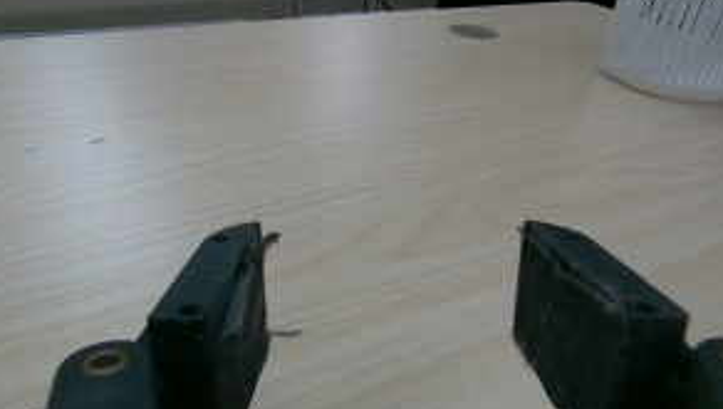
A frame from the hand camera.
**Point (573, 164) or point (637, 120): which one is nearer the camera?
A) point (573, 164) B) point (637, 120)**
A

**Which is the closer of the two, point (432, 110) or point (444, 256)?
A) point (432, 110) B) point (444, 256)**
B

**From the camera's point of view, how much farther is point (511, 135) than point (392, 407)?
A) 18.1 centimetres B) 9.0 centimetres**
A

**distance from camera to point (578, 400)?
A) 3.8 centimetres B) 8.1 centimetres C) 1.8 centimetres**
B

